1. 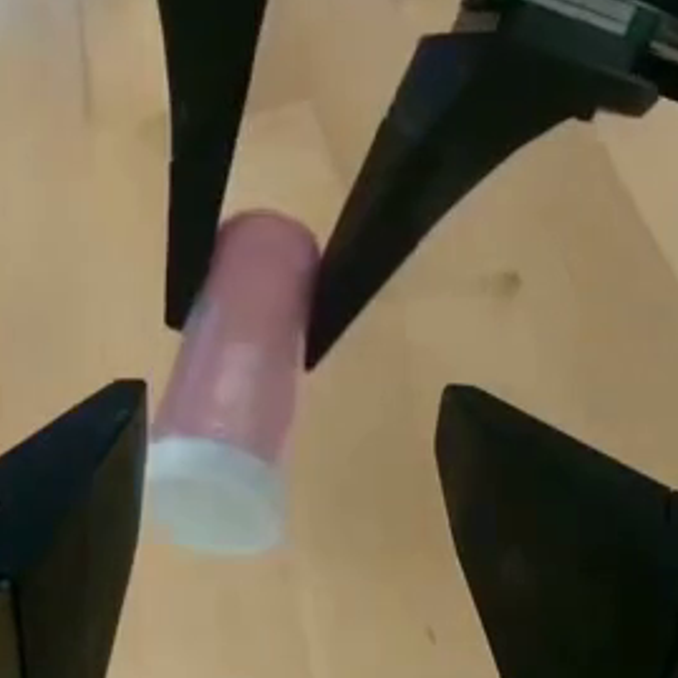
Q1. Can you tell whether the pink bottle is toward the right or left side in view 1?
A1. left

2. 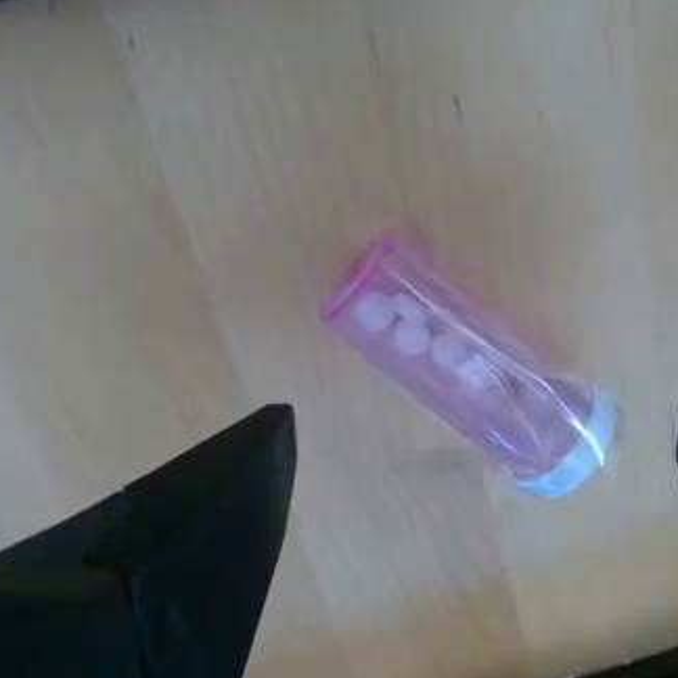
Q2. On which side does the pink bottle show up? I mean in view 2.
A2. right

